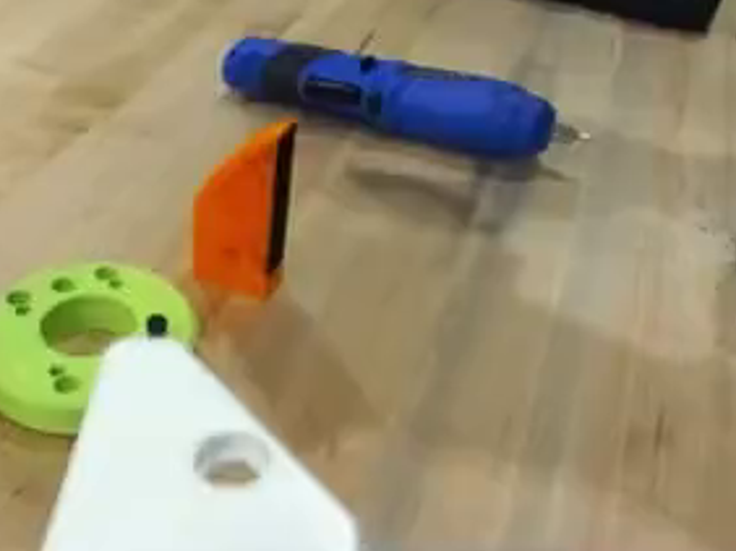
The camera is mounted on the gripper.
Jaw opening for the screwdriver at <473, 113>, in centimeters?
I'd say 4.2 cm.
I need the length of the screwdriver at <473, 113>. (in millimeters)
I'd say 233 mm.
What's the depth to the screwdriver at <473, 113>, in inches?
It's roughly 21.6 in from the lens.
